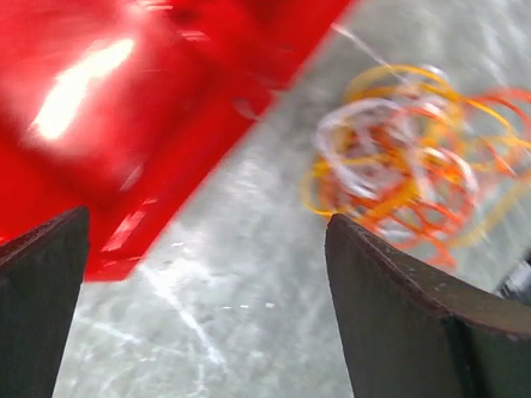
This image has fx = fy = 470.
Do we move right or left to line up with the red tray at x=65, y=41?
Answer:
left
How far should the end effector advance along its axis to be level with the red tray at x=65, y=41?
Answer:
0.115 m
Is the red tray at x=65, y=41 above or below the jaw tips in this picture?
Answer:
above
